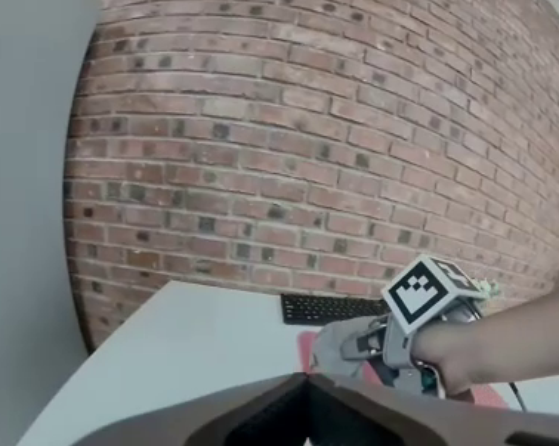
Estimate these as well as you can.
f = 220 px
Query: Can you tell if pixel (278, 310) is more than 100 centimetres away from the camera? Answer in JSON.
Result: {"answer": false}
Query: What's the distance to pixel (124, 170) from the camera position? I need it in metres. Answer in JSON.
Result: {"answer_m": 0.550}
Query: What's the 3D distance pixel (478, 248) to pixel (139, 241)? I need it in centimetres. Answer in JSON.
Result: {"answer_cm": 109.2}
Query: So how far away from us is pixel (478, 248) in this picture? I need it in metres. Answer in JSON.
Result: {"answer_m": 0.612}
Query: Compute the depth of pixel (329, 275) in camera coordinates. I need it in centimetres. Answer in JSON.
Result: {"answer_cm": 60.7}
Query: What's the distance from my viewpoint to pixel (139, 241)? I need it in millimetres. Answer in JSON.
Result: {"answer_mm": 577}
